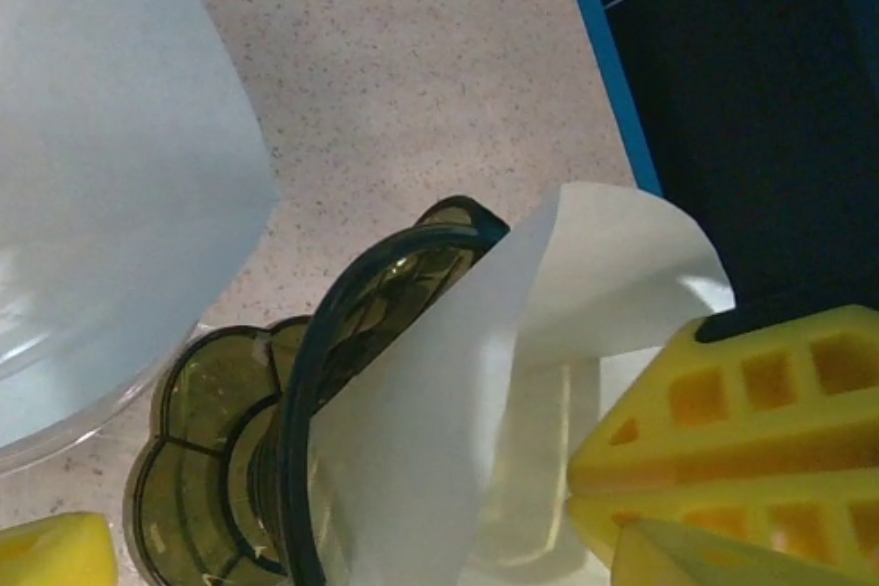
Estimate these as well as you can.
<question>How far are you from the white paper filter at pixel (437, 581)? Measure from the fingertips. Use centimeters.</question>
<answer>It measures 1.5 centimeters.</answer>
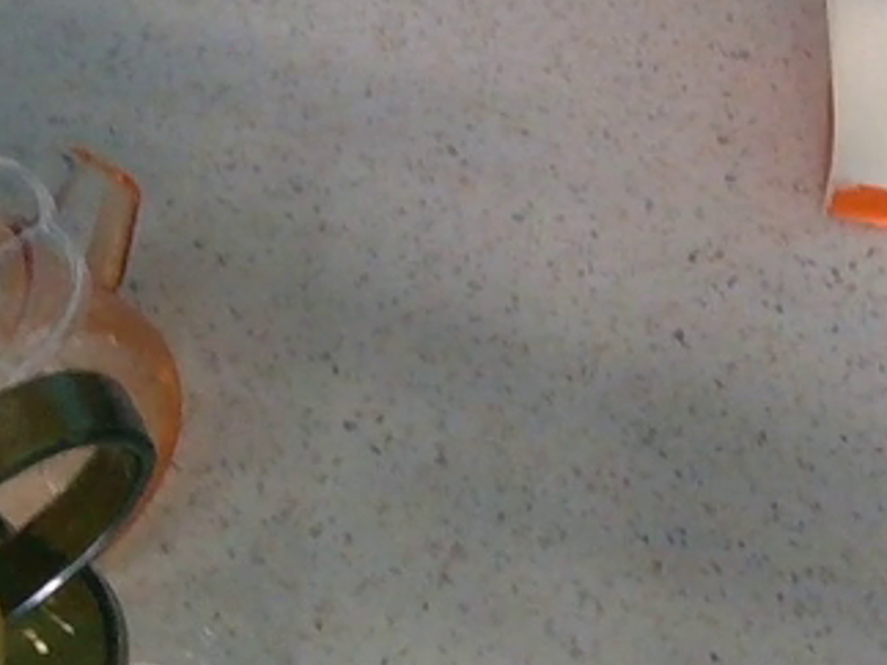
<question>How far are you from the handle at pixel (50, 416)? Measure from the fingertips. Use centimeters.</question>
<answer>It measures 9.3 centimeters.</answer>
